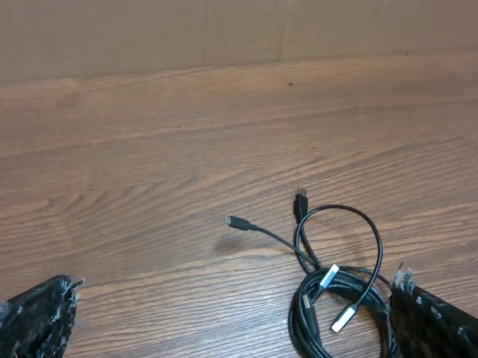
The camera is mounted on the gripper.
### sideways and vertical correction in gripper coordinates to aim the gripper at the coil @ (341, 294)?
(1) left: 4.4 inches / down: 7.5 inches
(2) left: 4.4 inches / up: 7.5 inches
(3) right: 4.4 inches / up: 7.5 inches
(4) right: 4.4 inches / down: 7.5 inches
4

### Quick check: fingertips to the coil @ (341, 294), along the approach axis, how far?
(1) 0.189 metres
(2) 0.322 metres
1

